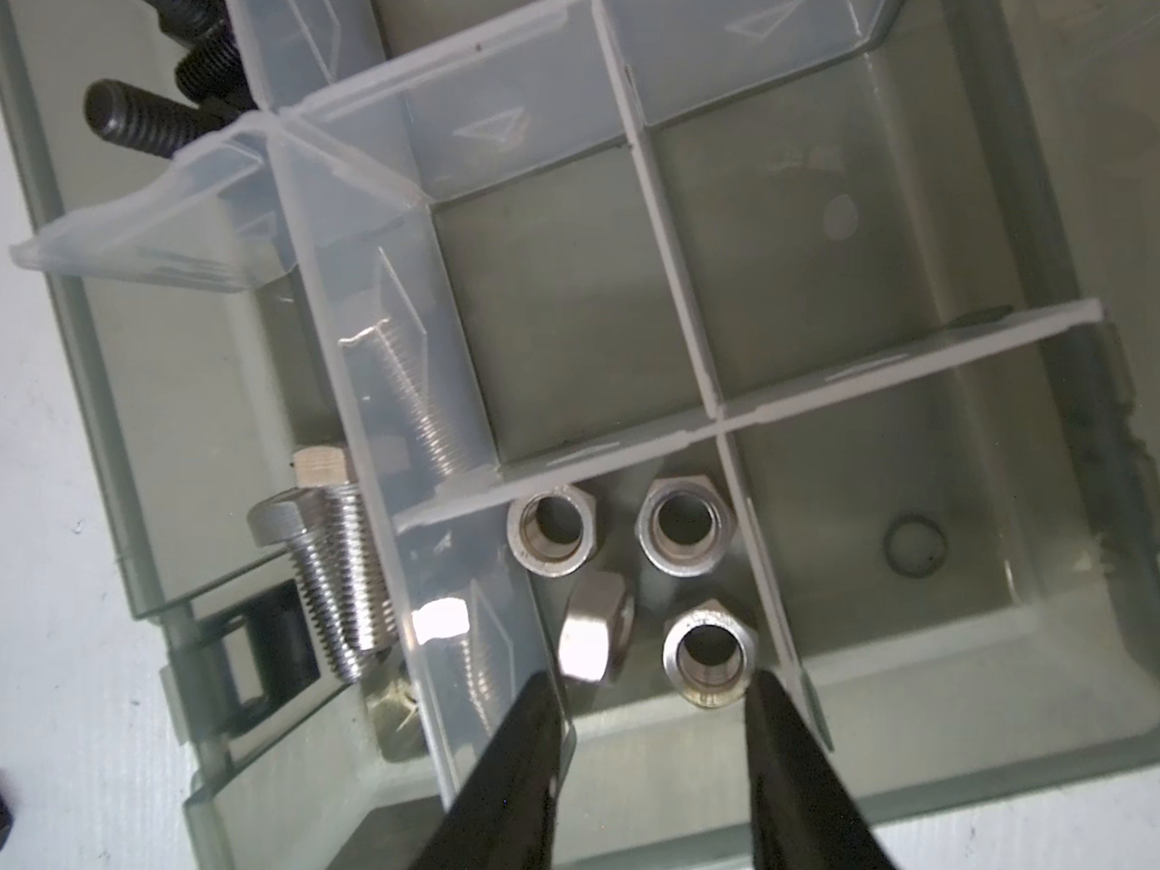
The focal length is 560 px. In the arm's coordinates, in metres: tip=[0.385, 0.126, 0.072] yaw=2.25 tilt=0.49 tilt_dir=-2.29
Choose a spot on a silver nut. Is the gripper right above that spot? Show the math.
Silver nut: pixel (596, 628)
Spot straight below the gripper: (666, 585)
Error right in the picture ≈ -0.016 m
Error up in the picture ≈ -0.005 m
Picture right, in the arm's axes = (cos(yaw), sin(yaw)) = (cos(2.25), sin(2.25)) = (-0.628, 0.778)
Picture up, in the arm's axes = (-sin(yaw), cos(yaw)) = (-0.778, -0.628)
Move = error right × picture right + error up × picture up = -0.016 × (-0.628, 0.778) + (-0.005) × (-0.778, -0.628) = (0.014, -0.009) m
Goal = tip + move = (0.385, 0.126) + (0.014, -0.009) = (0.399, 0.117) m
Distance to move = √(0.014² + (-0.009)²) = 0.017 m
Lined up (within 0.02 m)? 0.017 < 0.02, so yes
